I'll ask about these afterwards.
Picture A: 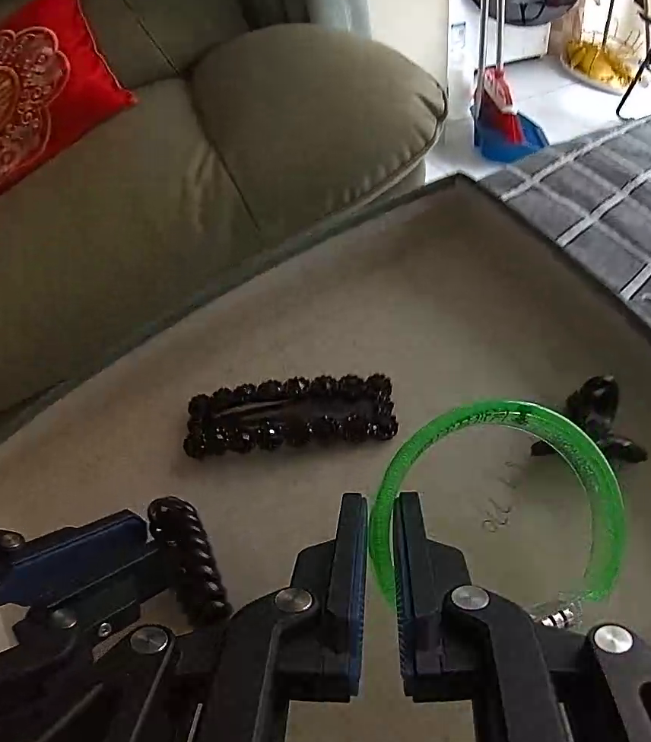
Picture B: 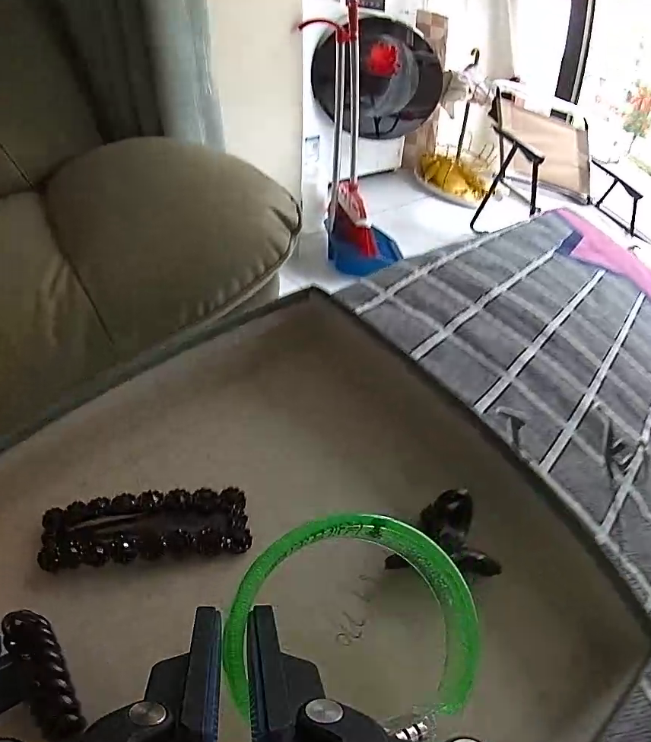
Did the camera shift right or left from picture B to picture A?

Left

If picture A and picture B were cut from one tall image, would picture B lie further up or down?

Up

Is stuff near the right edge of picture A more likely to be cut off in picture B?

No

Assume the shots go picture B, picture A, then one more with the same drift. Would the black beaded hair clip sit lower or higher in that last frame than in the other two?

Higher

